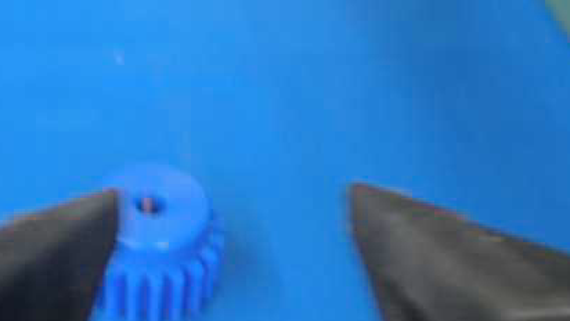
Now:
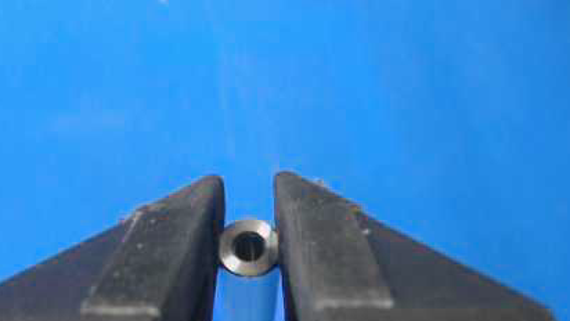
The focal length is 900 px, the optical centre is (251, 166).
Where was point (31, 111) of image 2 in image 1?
[27, 120]
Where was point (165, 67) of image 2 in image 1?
[121, 100]
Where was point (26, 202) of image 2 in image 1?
[21, 169]
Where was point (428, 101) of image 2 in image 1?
[299, 128]
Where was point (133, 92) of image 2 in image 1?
[98, 113]
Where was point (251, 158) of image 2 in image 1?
[176, 152]
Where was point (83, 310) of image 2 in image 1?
on the gripper
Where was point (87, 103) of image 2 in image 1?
[66, 117]
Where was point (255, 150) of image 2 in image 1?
[179, 148]
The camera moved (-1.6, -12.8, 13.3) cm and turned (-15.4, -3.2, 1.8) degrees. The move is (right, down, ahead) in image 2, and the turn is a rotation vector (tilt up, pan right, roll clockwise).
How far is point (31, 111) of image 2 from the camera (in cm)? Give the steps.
Match in image 1: (27, 120)
Lens distortion: small
Without the rotation = (27, 120) rotated by (15.4, 3.2, -1.8) degrees = (65, -123)
Shift in y = -123 - 111 = -234 px
Pixels from centre = -123 - 166 = -289 px
Depth = (focal length * move down - pixels from centre * move ahead) / shift = (900 * (-12.8) - (-289) * 13.3) / (-234) = (-11520 - (-3843.7)) / (-234) = -7676.3 / (-234) = 32.8 cm
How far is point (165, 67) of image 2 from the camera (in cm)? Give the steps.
Match in image 1: (121, 100)
Lens distortion: small
Without the rotation = (121, 100) rotated by (15.4, 3.2, -1.8) degrees = (160, -149)
Shift in y = -149 - 67 = -216 px
Pixels from centre = -149 - 166 = -315 px
Depth = (focal length * move down - pixels from centre * move ahead) / shift = (900 * (-12.8) - (-315) * 13.3) / (-216) = (-11520 - (-4189.5)) / (-216) = -7330.5 / (-216) = 33.9 cm
